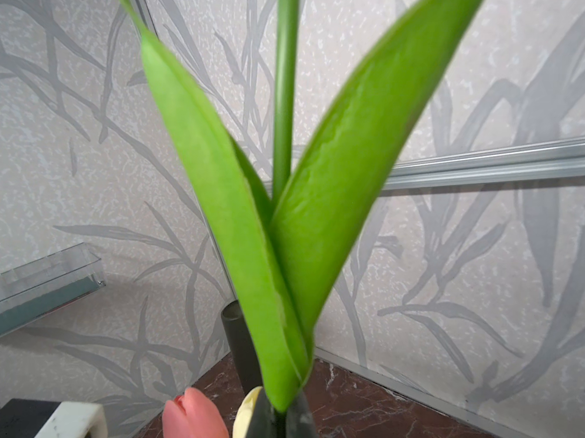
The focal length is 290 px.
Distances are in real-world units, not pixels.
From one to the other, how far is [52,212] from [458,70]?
0.74m

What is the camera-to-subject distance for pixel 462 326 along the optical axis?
18.38 inches

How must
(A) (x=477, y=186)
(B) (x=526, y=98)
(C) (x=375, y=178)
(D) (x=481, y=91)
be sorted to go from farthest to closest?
(A) (x=477, y=186), (D) (x=481, y=91), (B) (x=526, y=98), (C) (x=375, y=178)

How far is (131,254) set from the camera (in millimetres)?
687

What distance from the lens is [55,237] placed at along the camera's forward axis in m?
0.58

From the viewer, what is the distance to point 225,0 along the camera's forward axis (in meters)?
0.54

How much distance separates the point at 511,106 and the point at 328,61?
24.2cm

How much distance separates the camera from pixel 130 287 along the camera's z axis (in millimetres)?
686

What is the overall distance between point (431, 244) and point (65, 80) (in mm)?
763

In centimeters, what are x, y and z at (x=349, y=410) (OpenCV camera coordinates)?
(10.5, 33.4, 53.9)

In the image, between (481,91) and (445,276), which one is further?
(445,276)

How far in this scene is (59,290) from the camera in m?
0.54

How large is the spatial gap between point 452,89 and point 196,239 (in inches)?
26.20

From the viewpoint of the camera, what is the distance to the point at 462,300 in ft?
1.48

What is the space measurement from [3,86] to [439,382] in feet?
3.12

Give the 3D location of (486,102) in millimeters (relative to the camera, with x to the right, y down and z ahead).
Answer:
(217, -123, 351)

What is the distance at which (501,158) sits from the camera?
1.061 feet

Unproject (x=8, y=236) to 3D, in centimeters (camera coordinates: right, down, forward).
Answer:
(-54.5, 3.2, 53.3)

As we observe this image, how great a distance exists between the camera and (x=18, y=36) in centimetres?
55.0

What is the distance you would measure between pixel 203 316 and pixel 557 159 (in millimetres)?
794

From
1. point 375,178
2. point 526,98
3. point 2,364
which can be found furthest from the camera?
point 2,364

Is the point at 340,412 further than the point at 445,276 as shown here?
Yes

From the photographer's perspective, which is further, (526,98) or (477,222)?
(477,222)
